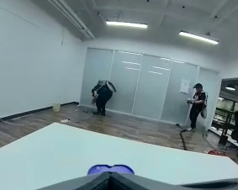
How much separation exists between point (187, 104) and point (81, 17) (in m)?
4.719

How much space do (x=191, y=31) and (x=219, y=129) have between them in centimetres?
393.3

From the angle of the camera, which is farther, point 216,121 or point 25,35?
point 216,121

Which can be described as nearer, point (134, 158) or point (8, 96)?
point (134, 158)

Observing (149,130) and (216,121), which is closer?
(149,130)

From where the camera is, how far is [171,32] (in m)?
4.399

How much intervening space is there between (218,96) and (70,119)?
509.9cm

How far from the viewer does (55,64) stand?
3.294 m

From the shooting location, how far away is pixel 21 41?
2.086 meters

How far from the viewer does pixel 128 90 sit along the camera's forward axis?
461.9 cm

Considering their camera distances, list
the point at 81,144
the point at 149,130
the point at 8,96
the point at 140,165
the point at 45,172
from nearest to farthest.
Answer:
the point at 45,172 → the point at 140,165 → the point at 81,144 → the point at 8,96 → the point at 149,130

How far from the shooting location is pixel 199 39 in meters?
4.281

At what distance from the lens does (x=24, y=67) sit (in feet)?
7.534

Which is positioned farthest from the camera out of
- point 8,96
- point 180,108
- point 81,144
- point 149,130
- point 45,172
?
point 180,108

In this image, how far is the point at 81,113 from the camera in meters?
3.506

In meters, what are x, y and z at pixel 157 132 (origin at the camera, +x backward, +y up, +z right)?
(-3.067, -0.929, 0.991)

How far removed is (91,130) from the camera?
2.410 metres

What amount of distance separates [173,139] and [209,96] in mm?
2720

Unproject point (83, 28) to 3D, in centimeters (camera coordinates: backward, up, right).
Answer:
(-378.3, 212.2, -107.8)

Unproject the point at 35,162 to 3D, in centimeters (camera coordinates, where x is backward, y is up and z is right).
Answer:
(-24.4, -16.2, -20.3)

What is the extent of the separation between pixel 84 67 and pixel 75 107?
1.604 meters

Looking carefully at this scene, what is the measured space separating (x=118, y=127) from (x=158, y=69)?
2.672 meters

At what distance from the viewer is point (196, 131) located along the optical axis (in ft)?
12.298
